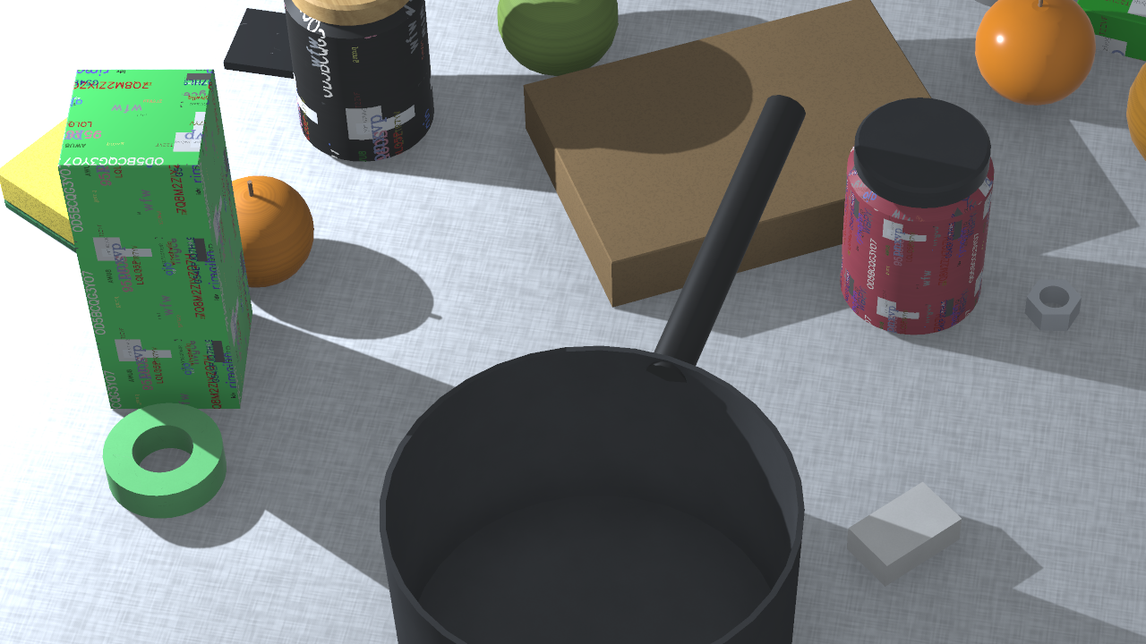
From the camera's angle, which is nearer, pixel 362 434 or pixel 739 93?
pixel 362 434

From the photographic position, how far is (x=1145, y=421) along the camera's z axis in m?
1.56

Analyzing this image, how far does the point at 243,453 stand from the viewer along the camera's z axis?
1.56 metres

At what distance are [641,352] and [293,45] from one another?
33.1cm

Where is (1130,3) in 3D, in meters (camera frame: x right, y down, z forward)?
(0.328, -0.188, 1.736)

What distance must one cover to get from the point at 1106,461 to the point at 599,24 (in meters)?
0.40

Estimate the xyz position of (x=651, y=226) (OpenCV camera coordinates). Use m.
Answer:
(0.043, -0.052, 1.615)

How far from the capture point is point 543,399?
1.47 metres

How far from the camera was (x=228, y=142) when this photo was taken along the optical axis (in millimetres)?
1719

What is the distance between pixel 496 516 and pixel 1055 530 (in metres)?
0.29

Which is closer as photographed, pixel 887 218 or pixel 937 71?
pixel 887 218

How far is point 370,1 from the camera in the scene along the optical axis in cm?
161.6

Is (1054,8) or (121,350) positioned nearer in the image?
(121,350)

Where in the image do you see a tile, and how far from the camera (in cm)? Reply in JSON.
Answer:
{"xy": [260, 45], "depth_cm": 176.5}

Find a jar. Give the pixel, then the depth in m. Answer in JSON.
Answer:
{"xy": [916, 216], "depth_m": 1.533}

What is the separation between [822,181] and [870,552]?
0.798 feet

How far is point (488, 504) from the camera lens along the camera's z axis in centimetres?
151.1

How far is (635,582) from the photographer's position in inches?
58.84

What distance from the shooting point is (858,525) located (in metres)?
1.50
